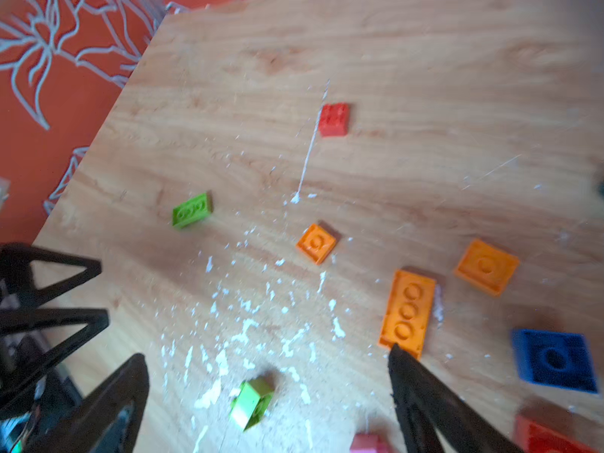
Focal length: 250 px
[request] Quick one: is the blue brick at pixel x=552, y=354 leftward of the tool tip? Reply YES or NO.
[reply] NO.
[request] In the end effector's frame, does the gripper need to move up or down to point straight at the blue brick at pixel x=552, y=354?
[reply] Down.
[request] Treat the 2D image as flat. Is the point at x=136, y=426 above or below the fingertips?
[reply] Below.
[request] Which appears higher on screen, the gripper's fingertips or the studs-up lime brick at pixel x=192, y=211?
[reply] The studs-up lime brick at pixel x=192, y=211.
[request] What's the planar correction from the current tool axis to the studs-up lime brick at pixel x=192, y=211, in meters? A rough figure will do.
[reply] Left 0.12 m, then down 0.07 m.
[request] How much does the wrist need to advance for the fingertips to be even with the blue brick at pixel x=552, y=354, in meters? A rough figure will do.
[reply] 0.05 m.
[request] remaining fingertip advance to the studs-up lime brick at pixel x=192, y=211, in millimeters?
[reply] 276 mm.
